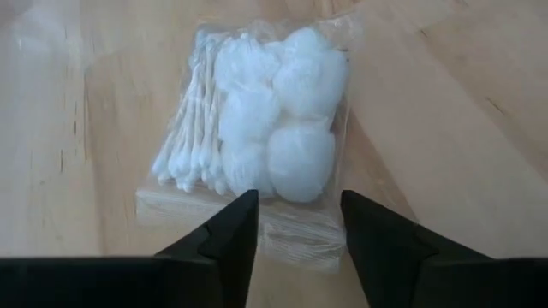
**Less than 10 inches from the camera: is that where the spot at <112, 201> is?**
yep

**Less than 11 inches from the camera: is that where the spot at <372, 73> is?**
yep

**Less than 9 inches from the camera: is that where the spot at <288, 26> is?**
yep

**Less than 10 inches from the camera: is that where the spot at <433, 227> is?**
yep

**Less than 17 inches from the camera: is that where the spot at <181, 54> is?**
yep

